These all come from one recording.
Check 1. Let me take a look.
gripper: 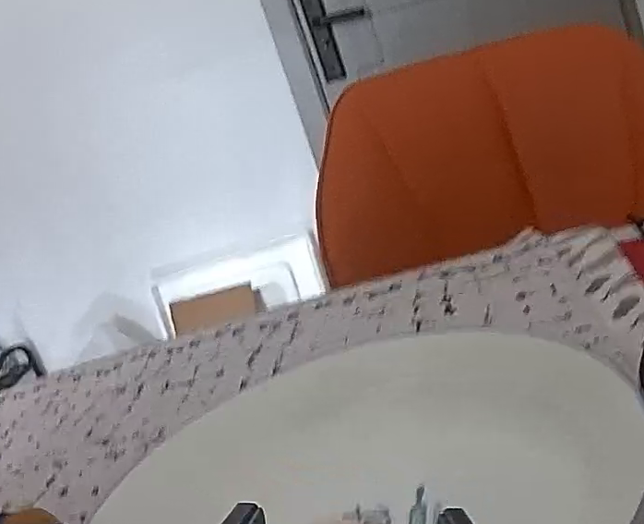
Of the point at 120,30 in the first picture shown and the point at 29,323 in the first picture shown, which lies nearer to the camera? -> The point at 120,30 in the first picture shown
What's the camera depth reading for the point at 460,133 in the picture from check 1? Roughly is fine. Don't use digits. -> Seventy-seven centimetres
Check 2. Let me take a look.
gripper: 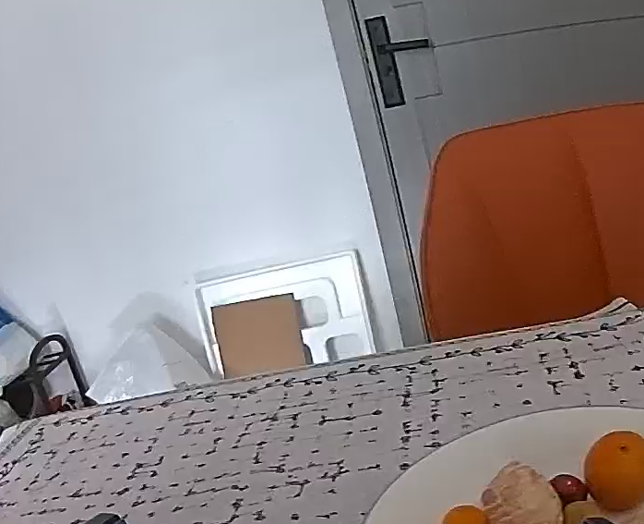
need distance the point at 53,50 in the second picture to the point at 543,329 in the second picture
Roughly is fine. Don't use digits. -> One hundred seventy-one centimetres
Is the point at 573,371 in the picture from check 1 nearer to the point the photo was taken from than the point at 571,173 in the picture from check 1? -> Yes
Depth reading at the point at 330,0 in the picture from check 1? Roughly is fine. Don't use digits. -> One hundred sixty-two centimetres
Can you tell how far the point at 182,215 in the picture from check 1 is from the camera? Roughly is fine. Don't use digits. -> One hundred eighty-three centimetres
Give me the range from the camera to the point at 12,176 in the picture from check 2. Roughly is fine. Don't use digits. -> One hundred ninety-four centimetres
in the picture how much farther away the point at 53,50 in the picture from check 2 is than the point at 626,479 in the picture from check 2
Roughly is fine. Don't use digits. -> One hundred fifty-one centimetres
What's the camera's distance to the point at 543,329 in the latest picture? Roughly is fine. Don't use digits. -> Fifty-eight centimetres
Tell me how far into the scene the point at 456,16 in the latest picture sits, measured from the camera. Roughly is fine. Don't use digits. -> One hundred sixty-five centimetres
